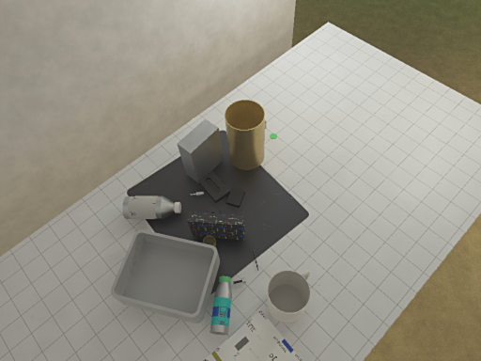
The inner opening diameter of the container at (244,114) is 107 millimetres.
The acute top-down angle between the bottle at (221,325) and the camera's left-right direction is 85°.
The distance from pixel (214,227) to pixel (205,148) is 227 millimetres.
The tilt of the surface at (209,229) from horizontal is 90°.
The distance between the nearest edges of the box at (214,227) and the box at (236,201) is 71 millimetres.
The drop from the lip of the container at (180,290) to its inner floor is 64 millimetres.
